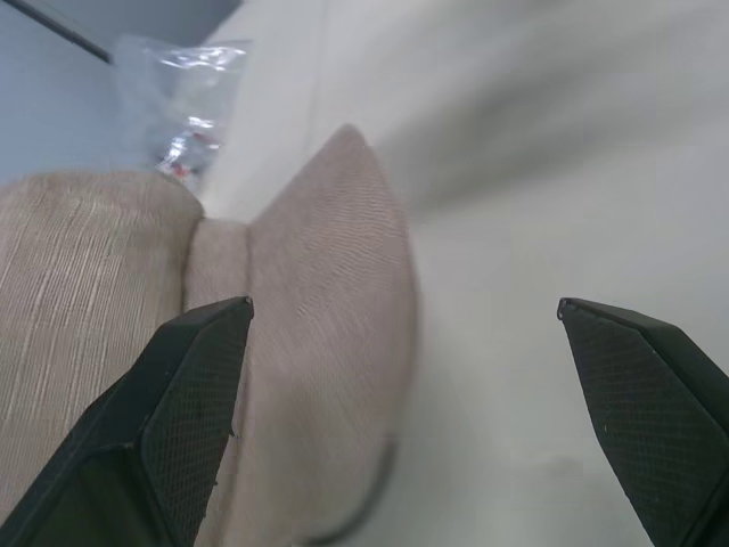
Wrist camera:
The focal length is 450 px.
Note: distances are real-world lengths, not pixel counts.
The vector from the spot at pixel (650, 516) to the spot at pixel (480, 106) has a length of 24.2 cm.
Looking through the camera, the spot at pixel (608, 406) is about 8.6 cm away.
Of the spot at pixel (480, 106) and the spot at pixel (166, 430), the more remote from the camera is the spot at pixel (480, 106).
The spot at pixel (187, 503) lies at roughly 6.7 cm from the camera.
